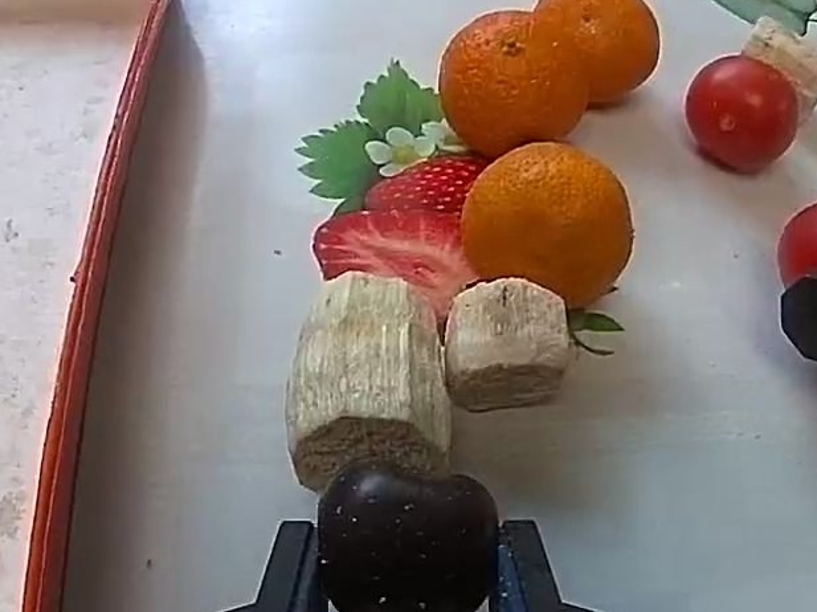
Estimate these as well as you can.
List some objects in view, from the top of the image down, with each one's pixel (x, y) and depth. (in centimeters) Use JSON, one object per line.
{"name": "wooden block", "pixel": [507, 341], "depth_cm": 14.3}
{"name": "wooden block", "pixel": [366, 383], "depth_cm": 13.2}

